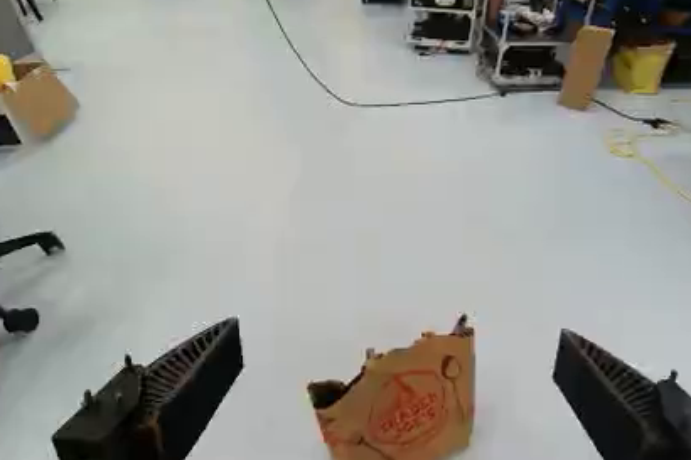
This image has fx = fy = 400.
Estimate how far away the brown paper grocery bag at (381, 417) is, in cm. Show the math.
Actual span ≈ 33.6 cm
Opposite edges: (326, 442), (474, 378)
Span in pixels = sqrt((474 - 326)^2 + (442 - 378)^2) = 161 px
Depth = focal length * actual span / span in pixels = 400 * 33.6 / 161 = 83.5 cm
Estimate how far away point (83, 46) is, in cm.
328.8
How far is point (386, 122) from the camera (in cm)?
234.0
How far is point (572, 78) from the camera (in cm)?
248.8
